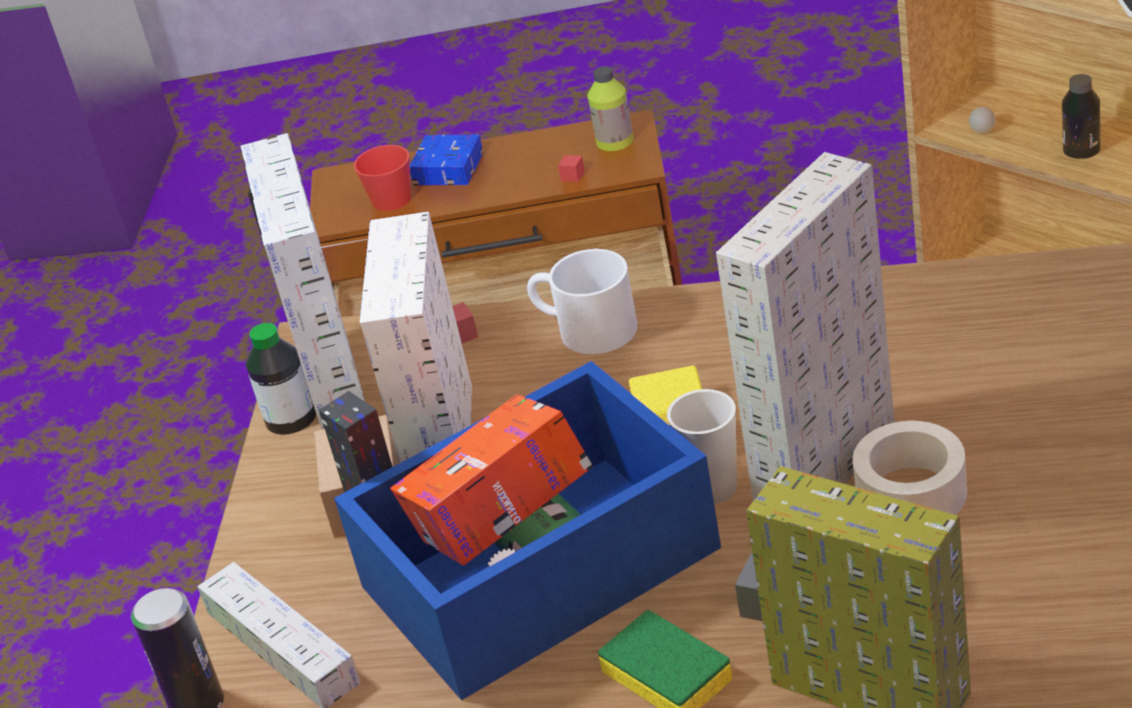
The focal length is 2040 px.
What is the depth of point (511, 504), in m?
1.91
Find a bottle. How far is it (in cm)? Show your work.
Pixel: (279, 381)
Opposite edges: (260, 324), (294, 432)
Apparent size = √((294 - 260)² + (432 - 324)²) = 113 px
Real size ≈ 12.9 cm
Distance from the camera = focal length · real size / apparent size = 2040 · 12.9 / 113 = 232.9 cm
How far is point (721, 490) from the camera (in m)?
2.04
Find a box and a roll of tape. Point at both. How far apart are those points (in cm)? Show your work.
Box: pixel (492, 478), depth ≈ 189.4 cm
Roll of tape: pixel (914, 453), depth ≈ 203.1 cm
Offset across the image ≈ 41.5 cm
Depth offset = 203.1 - 189.4 = 13.7 cm
Distance = √(offset across the image² + depth offset²) = √(41.5² + 13.7²) = 43.7 cm
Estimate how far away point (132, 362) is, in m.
3.78
